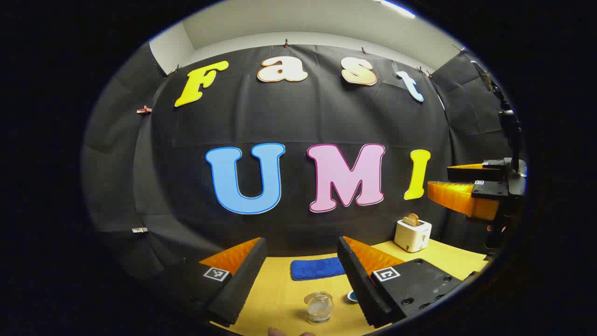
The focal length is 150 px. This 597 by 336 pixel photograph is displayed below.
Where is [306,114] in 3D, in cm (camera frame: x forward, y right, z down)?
(57.0, 3.3, -26.3)

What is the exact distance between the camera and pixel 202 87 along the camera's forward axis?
0.55m

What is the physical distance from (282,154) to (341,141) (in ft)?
0.80

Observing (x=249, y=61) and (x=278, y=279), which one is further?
(x=249, y=61)

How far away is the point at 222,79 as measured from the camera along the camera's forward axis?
0.56 meters

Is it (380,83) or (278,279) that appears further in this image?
(380,83)

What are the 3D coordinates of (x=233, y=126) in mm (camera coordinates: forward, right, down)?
(548, -264, -207)

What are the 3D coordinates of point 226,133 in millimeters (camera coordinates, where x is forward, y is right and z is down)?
(544, -296, -172)

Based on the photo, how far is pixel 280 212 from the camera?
56.2 centimetres

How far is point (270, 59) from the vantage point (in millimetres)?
574

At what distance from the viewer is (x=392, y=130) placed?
1.955 feet

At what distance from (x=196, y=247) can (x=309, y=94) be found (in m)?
1.02

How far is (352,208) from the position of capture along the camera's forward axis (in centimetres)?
58.6

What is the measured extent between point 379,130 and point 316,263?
2.451 ft

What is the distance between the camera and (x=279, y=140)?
1.828 ft

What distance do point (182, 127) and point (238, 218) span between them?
0.56 m

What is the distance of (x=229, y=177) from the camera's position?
1.754 ft

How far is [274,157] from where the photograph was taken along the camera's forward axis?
549 millimetres

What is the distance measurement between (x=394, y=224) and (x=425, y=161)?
440 mm

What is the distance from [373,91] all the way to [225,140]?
0.75 metres
